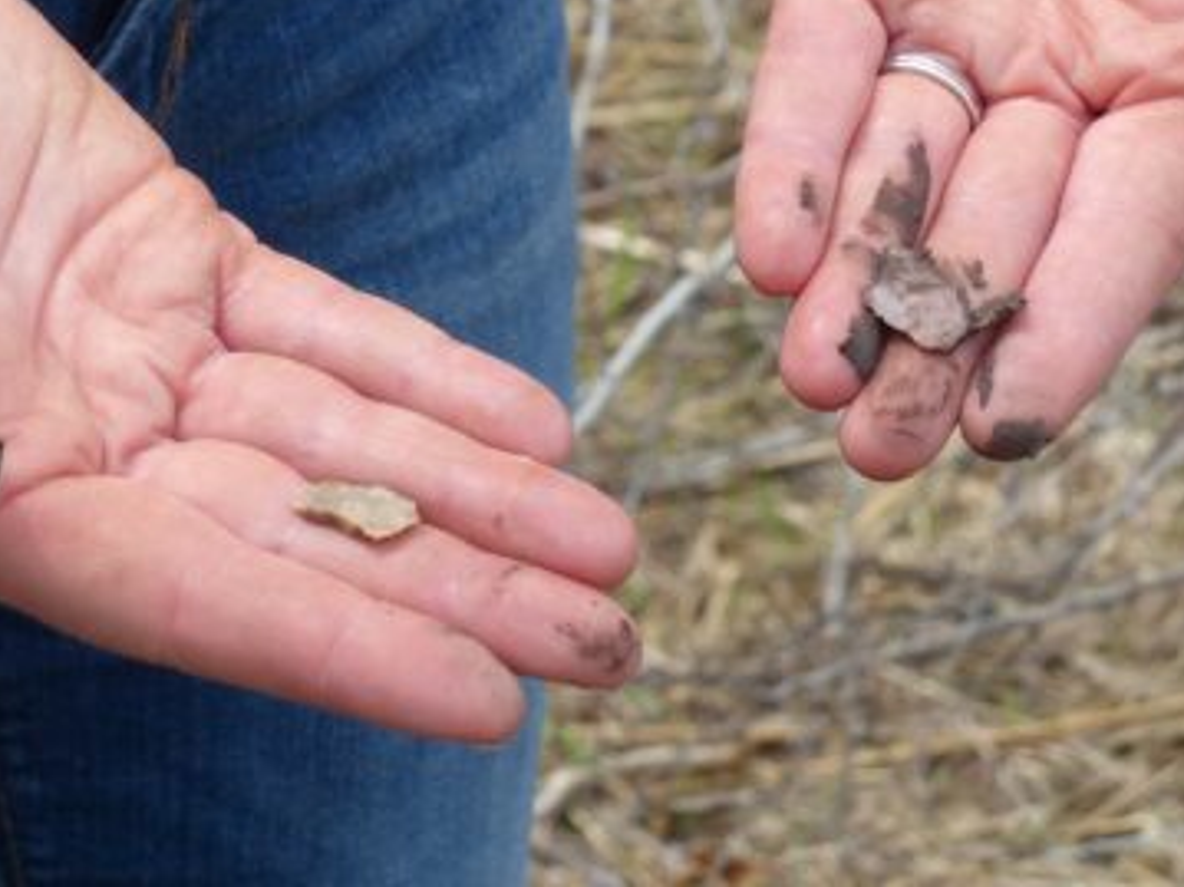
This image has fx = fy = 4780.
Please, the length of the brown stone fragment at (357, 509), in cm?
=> 1.8
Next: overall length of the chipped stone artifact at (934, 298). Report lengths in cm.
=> 2.2
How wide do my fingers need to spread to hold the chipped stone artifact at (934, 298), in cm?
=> 1.4
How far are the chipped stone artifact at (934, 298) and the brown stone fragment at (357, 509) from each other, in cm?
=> 10.0
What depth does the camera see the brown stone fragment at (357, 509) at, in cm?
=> 70.2
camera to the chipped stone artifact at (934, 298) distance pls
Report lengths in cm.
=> 73.9
